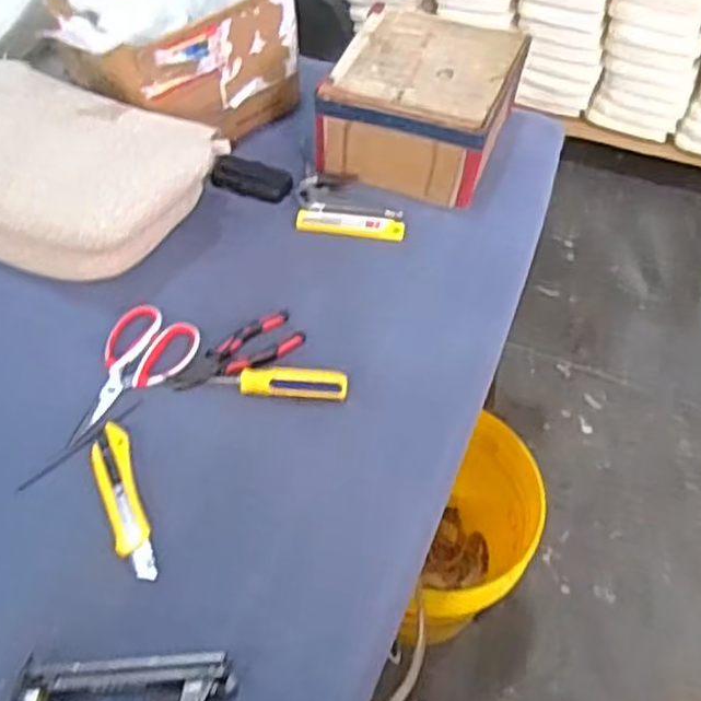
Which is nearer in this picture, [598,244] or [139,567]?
[139,567]

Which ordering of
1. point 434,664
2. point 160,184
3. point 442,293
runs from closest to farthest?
point 160,184 < point 442,293 < point 434,664

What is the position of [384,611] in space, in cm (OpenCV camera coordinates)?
(2.8, 23.9, 70.9)

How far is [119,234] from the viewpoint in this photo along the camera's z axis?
32.13 inches

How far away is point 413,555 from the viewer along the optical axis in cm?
74.4

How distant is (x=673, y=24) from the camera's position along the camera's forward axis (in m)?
1.87

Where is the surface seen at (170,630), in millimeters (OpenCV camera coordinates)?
(-165, 254, 677)

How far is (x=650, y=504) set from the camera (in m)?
1.60

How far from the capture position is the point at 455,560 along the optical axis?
1422mm

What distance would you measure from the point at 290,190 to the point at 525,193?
0.30 meters

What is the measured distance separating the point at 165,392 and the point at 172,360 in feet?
0.14

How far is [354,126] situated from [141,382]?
41.9cm

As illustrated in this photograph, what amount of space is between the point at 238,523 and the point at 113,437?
16.2 cm

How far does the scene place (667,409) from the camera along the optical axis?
171.9 cm

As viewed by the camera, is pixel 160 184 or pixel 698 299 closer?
pixel 160 184

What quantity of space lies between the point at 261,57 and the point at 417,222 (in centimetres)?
30.2

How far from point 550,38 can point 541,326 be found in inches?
29.62

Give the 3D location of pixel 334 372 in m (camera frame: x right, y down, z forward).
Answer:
(-0.020, 0.023, 0.818)

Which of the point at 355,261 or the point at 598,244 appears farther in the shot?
the point at 598,244

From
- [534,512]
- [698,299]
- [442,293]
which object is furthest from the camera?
[698,299]

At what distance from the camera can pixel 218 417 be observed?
801 millimetres

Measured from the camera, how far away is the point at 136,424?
0.79 m

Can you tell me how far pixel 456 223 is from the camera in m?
0.98
